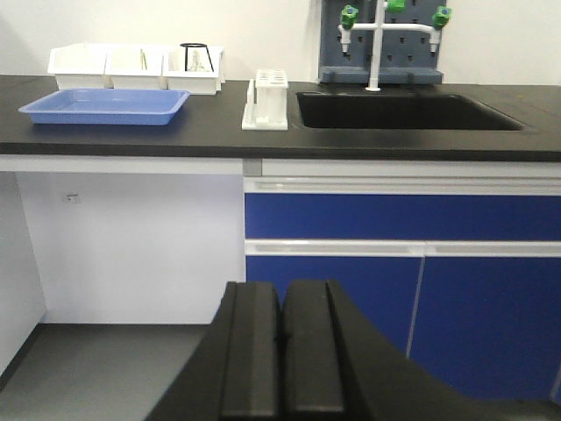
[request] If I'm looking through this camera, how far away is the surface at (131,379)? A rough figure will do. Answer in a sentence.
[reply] The surface at (131,379) is at a depth of 128 centimetres.
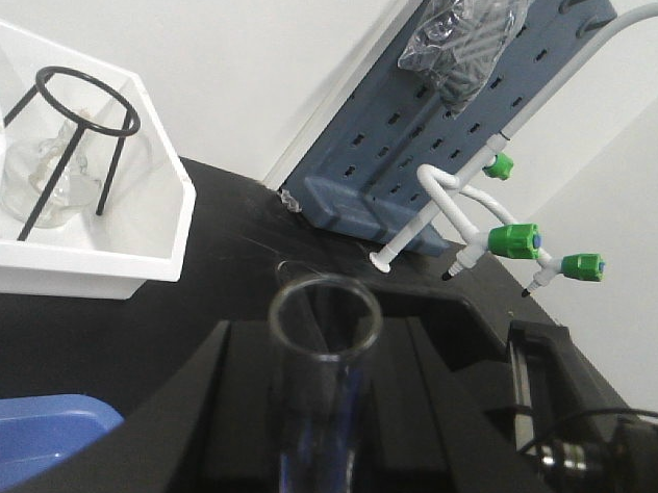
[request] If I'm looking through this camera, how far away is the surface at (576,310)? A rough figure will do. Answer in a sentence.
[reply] The surface at (576,310) is at a depth of 131 centimetres.
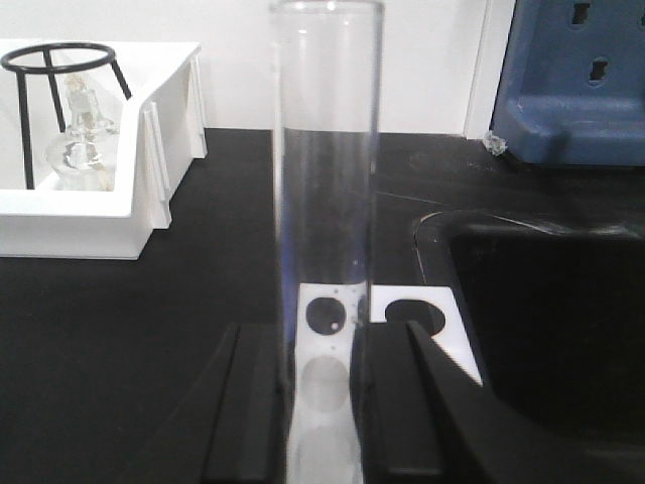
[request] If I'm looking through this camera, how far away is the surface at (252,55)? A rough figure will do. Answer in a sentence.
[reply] The surface at (252,55) is at a depth of 56 centimetres.
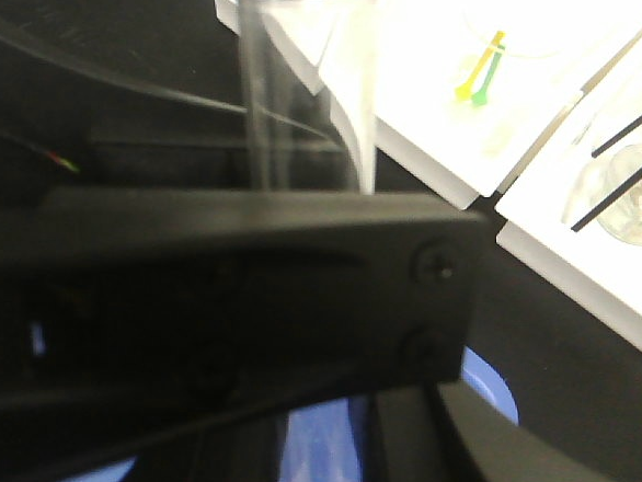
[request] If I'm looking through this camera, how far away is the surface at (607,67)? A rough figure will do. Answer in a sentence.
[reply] The surface at (607,67) is at a depth of 40 centimetres.
